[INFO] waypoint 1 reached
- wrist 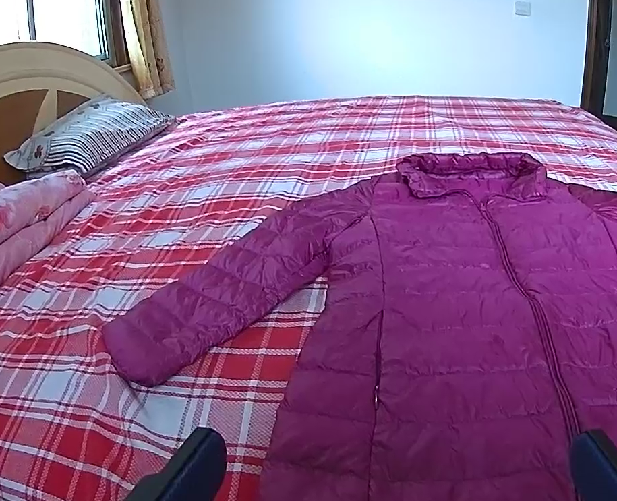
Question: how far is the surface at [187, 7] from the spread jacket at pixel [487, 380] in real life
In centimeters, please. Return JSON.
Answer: {"value_cm": 270.5}

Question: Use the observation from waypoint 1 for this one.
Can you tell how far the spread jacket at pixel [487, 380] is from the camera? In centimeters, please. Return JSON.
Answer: {"value_cm": 30.2}

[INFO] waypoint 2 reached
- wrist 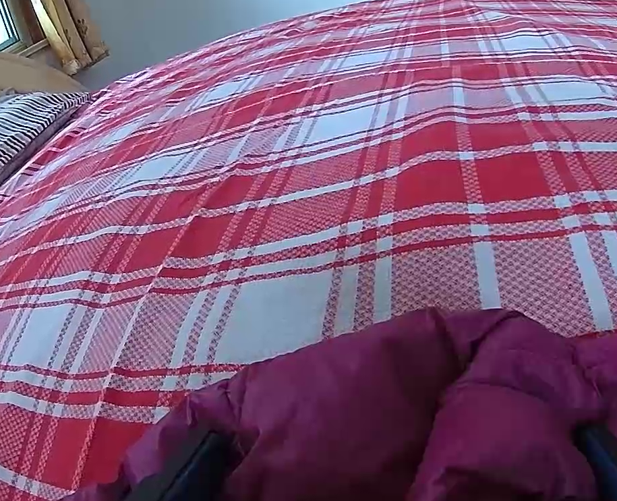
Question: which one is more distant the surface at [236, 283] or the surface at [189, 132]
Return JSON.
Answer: {"value": "surface at [189, 132]"}

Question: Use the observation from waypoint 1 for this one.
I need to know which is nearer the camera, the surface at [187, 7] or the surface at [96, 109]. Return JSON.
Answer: {"value": "surface at [96, 109]"}

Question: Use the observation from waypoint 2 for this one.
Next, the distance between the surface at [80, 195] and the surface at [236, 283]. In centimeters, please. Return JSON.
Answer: {"value_cm": 26.9}

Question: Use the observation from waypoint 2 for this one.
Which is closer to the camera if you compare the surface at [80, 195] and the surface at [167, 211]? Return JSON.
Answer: {"value": "surface at [167, 211]"}

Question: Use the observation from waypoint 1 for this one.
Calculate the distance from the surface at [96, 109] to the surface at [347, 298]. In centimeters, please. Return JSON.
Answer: {"value_cm": 141.3}

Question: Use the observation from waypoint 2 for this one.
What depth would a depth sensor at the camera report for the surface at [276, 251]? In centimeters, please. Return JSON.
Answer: {"value_cm": 18.8}

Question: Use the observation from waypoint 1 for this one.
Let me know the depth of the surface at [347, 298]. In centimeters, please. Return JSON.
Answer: {"value_cm": 42.2}

